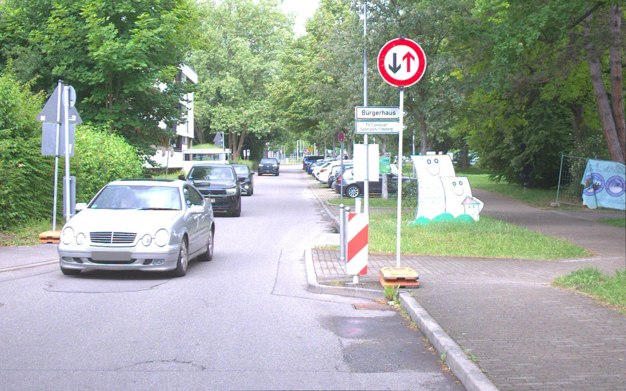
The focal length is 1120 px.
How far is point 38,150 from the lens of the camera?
22116 mm

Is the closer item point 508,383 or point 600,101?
point 508,383

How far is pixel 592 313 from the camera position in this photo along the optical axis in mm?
10685

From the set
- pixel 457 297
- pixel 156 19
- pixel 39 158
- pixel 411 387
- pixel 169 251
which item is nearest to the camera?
pixel 411 387

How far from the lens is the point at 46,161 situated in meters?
22.5

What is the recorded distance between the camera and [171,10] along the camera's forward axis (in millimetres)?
37628

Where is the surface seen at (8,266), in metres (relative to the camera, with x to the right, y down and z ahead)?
(-4.46, 1.09, 16.48)

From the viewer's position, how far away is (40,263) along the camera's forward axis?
1707 centimetres

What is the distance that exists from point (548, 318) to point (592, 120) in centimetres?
3731

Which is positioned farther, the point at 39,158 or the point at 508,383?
the point at 39,158

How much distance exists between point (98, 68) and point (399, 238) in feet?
55.7

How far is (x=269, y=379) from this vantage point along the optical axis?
321 inches

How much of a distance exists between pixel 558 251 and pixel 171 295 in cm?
1059

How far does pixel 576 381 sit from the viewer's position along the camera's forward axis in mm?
7495

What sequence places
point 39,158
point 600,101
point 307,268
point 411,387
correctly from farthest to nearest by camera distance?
1. point 600,101
2. point 39,158
3. point 307,268
4. point 411,387

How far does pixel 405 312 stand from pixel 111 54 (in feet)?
77.2

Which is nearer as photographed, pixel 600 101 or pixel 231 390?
pixel 231 390

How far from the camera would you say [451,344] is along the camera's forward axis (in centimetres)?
922

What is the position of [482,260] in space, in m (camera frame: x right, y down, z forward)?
(2.97, 1.18, 19.40)

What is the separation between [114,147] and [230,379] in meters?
23.1

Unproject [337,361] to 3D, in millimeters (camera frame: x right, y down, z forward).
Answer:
(217, 1356, 8942)

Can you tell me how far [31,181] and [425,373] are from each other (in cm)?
1510

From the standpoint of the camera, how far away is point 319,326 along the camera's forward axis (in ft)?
36.0
